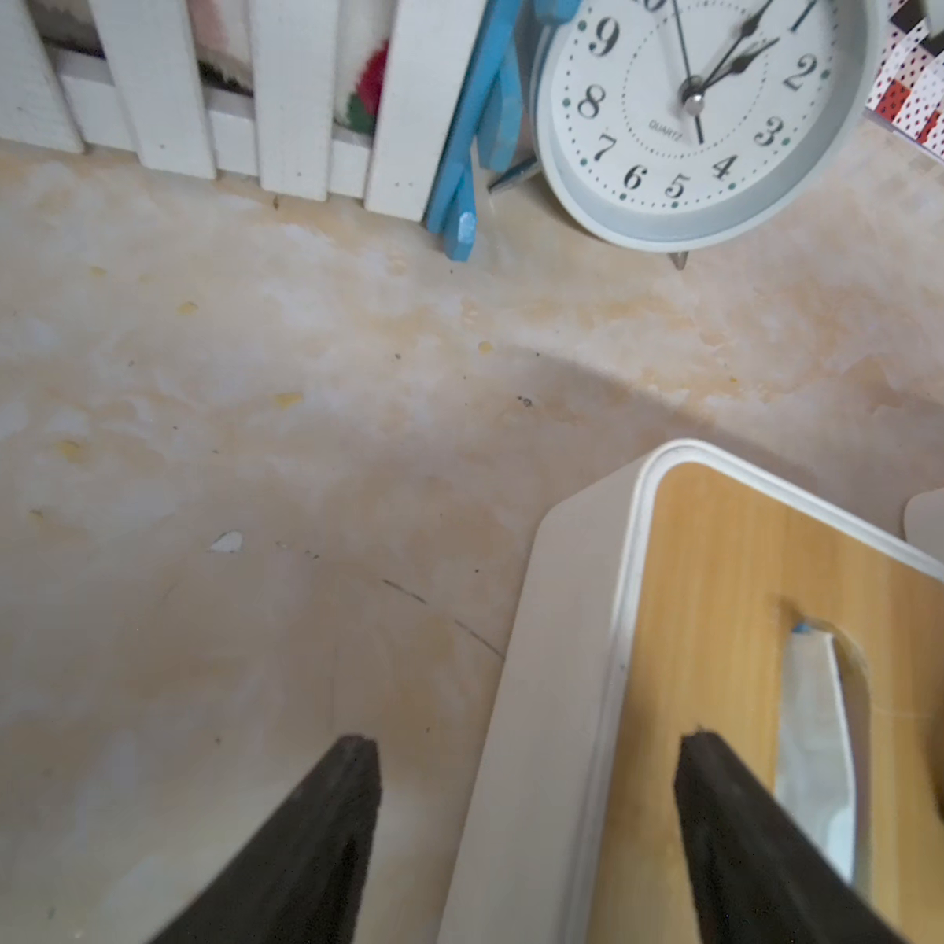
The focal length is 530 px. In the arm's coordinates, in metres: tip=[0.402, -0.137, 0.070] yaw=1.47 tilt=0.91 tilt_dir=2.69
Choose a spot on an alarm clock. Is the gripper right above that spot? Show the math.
Alarm clock: at (696, 103)
Spot straight below the gripper: (437, 738)
Offset right in the picture ~ 0.054 m
Offset up in the picture ~ 0.169 m
Picture right, in the arm's axes = (cos(yaw), sin(yaw)) = (cos(1.47), sin(1.47)) = (0.101, 0.995)
Picture up, in the arm's axes = (-sin(yaw), cos(yaw)) = (-0.995, 0.101)
Move = offset right * picture right + offset up * picture up = 0.054 * (0.101, 0.995) + 0.169 * (-0.995, 0.101) = (-0.163, 0.071) m
New position = tip + move = (0.402, -0.137) + (-0.163, 0.071) = (0.239, -0.066) m
Distance to move = sqrt((-0.163)**2 + 0.071**2) = 0.178 m
Lined up (within 0.02 m)? 0.178 >= 0.02, so no
